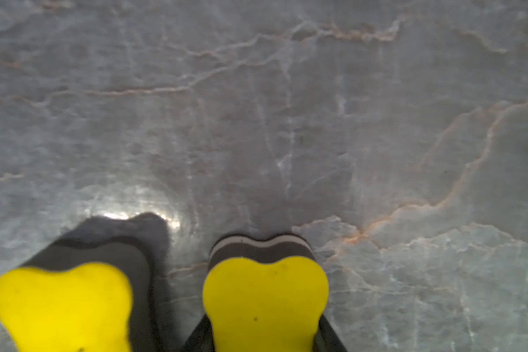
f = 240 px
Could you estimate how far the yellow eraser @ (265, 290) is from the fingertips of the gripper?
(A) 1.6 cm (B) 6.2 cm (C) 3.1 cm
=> (C)
